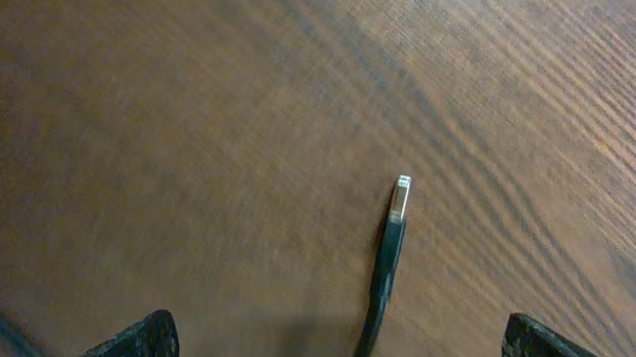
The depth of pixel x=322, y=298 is fifteen centimetres.
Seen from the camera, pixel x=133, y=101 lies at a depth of fifteen centimetres.
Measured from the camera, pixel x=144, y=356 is eight centimetres away.
